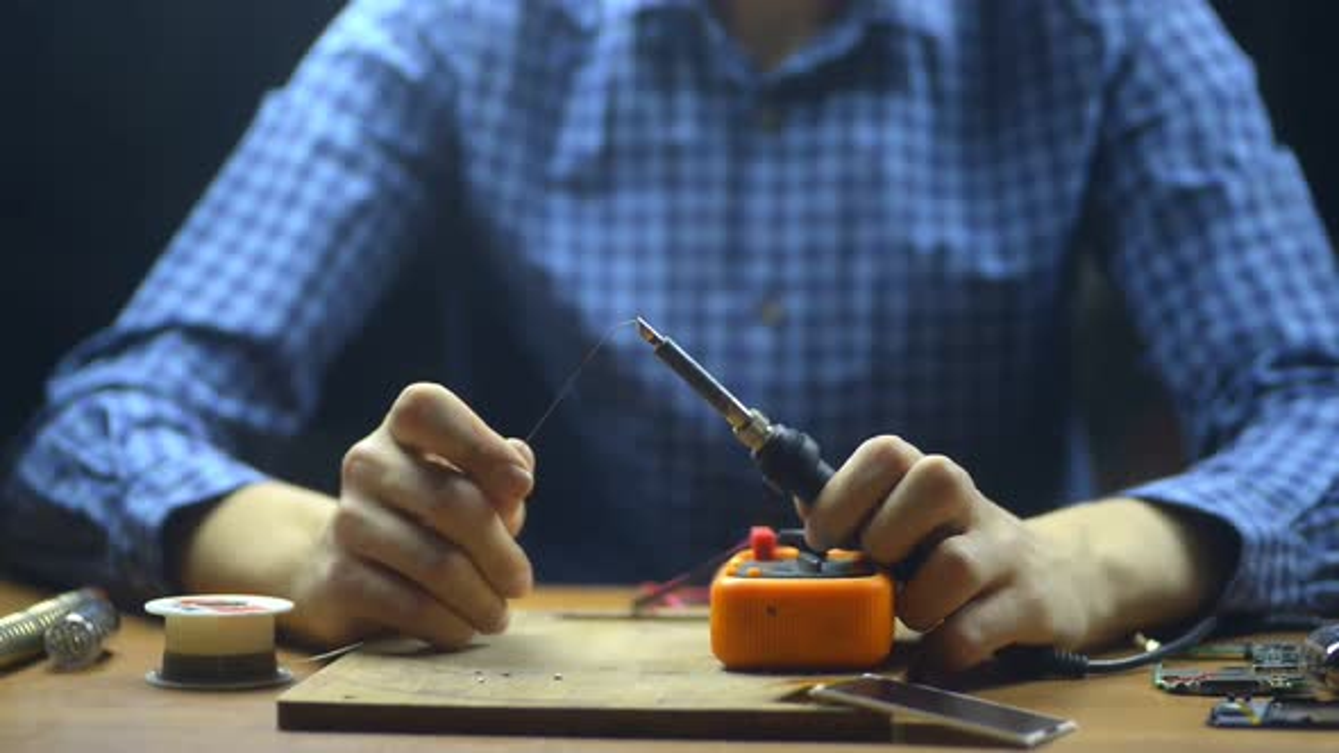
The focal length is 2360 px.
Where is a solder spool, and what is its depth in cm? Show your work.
Position in the image: (219, 642)
Edges: (164, 645), (273, 640)
Size in the image = sqrt((273 - 164)^2 + (645 - 640)^2) = 109 px
Actual size ≈ 4.3 cm
Depth = focal length * actual size / size in the image = 2360 * 4.3 / 109 = 93.1 cm
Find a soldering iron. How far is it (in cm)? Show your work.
Position in the image: (813, 472)
Edges: (636, 323), (1131, 667)
Size in the image = sqrt((1131 - 636)^2 + (667 - 323)^2) = 603 px
Actual size ≈ 24.4 cm
Depth = focal length * actual size / size in the image = 2360 * 24.4 / 603 = 95.5 cm
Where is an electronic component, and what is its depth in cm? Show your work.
Position in the image: (947, 708)
Edges: (815, 686), (1076, 729)
Size in the image = sqrt((1076 - 815)^2 + (729 - 686)^2) = 265 px
Actual size ≈ 9.7 cm
Depth = focal length * actual size / size in the image = 2360 * 9.7 / 265 = 86.4 cm
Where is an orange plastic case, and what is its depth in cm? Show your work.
Position in the image: (799, 615)
Edges: (711, 608), (893, 622)
Size in the image = sqrt((893 - 711)^2 + (622 - 608)^2) = 183 px
Actual size ≈ 7.1 cm
Depth = focal length * actual size / size in the image = 2360 * 7.1 / 183 = 91.6 cm
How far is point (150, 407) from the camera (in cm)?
125.8
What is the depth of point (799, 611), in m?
0.918
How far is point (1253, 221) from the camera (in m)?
1.376
